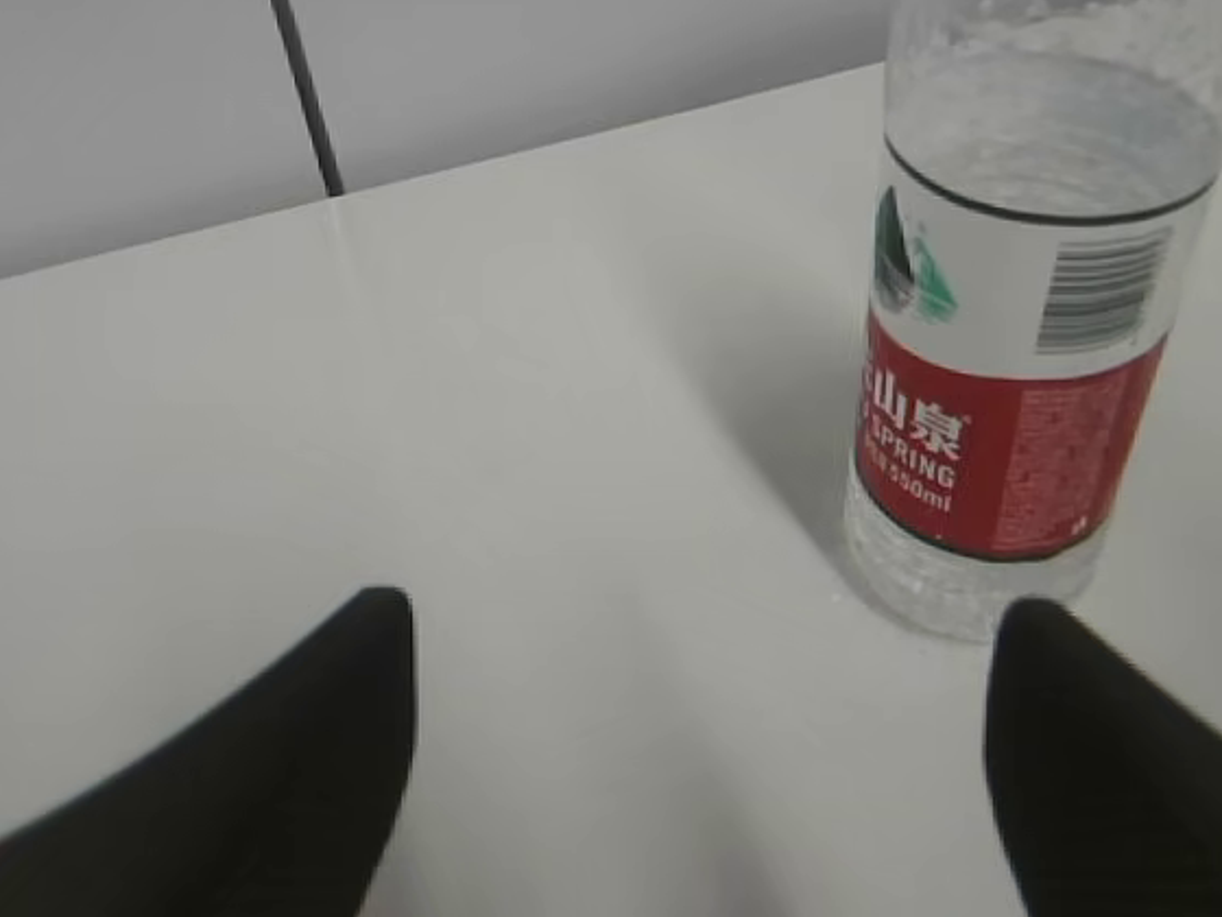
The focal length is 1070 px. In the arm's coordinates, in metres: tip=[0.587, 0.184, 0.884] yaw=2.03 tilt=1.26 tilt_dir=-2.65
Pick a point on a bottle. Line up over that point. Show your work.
Bottle: pixel (1081, 7)
Going straight down, the gripper lands: below the picture
Offset right in the picture ~ 0.061 m
Offset up in the picture ~ 0.098 m
Picture right, in the arm's axes = (cos(yaw), sin(yaw)) = (cos(2.03), sin(2.03)) = (-0.443, 0.896)
Picture up, in the arm's axes = (-sin(yaw), cos(yaw)) = (-0.896, -0.443)
Move = offset right * picture right + offset up * picture up = 0.061 * (-0.443, 0.896) + 0.098 * (-0.896, -0.443) = (-0.115, 0.011) m
New position = tip + move = (0.587, 0.184) + (-0.115, 0.011) = (0.472, 0.195) m
Distance to move = sqrt((-0.115)**2 + 0.011**2) = 0.116 m
Lined up before moving (within 0.02 m)? 0.116 >= 0.02, so no
